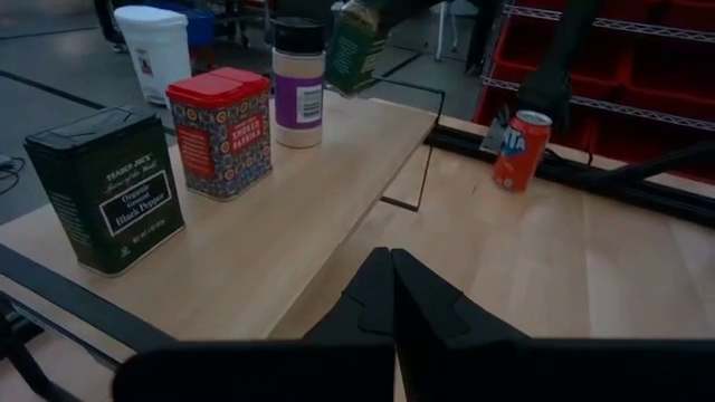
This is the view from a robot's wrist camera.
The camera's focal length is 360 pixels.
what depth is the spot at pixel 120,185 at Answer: Close to 7.6 inches.
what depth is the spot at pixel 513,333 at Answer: Close to 2.4 inches.
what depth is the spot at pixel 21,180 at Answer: Close to 72.2 inches.
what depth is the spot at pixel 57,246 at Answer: Close to 8.8 inches.
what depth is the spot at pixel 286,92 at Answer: Close to 12.9 inches.
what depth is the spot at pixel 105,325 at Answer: Close to 7.0 inches.
